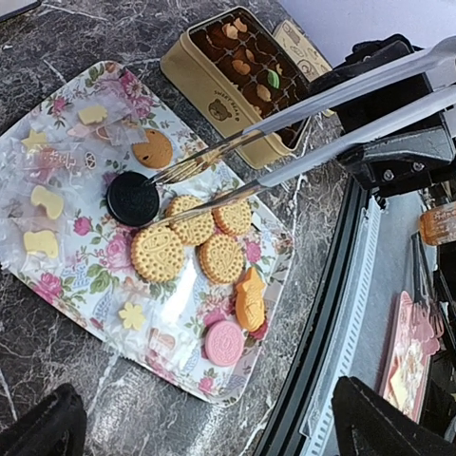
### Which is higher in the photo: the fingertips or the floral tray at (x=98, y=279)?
In the photo, the floral tray at (x=98, y=279) appears higher than the fingertips.

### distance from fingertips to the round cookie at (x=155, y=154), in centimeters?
The round cookie at (x=155, y=154) is 24.3 cm away.

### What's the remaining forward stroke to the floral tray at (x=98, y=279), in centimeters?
Roughly 14.1 cm ahead of the tips.

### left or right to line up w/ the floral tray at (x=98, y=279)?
Left for the floral tray at (x=98, y=279).

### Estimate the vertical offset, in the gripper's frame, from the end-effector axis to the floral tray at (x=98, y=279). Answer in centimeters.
Move 4.6 cm down.

